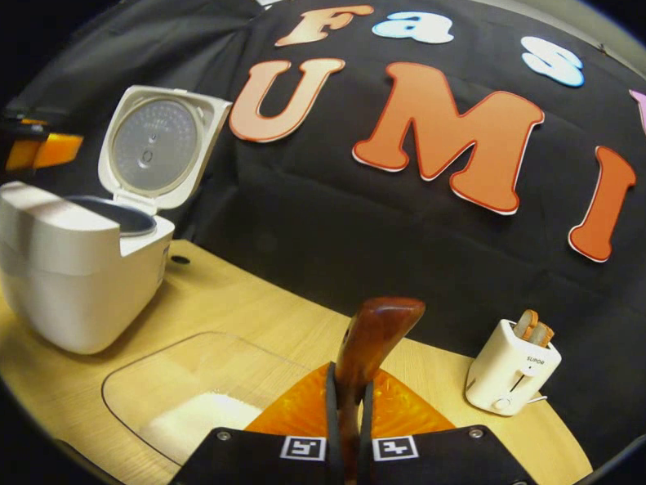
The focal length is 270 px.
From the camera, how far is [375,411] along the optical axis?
84 millimetres

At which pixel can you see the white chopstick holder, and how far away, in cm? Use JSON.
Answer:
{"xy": [511, 367], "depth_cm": 29.3}

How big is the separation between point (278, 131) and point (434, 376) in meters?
0.732

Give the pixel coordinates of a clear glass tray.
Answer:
(180, 363)

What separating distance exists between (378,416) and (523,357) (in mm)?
378

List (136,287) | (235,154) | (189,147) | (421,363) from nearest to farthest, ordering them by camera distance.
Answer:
(136,287)
(189,147)
(421,363)
(235,154)

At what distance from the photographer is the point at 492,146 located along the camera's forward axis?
0.421 meters

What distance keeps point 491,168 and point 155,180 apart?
0.649m

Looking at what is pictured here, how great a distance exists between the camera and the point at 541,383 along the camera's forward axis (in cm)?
25.6

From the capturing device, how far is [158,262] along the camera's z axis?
1.230 ft

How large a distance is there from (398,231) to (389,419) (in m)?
0.489

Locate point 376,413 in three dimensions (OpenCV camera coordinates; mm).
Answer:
(20, 78, 83)

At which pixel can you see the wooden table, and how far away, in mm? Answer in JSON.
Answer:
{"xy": [229, 302], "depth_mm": 545}

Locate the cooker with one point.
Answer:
(66, 277)

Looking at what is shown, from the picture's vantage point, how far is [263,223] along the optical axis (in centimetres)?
66.9

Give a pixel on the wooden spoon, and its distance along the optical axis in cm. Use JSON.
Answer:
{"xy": [378, 330], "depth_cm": 9.6}

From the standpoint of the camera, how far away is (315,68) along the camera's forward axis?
1.805 feet

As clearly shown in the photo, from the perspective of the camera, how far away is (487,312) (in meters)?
0.489

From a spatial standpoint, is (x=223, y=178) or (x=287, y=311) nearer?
(x=287, y=311)

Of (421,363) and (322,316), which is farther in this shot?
(322,316)

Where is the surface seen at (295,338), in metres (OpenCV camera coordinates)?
(-0.056, 0.208, 0.472)

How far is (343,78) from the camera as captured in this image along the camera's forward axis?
52.6cm
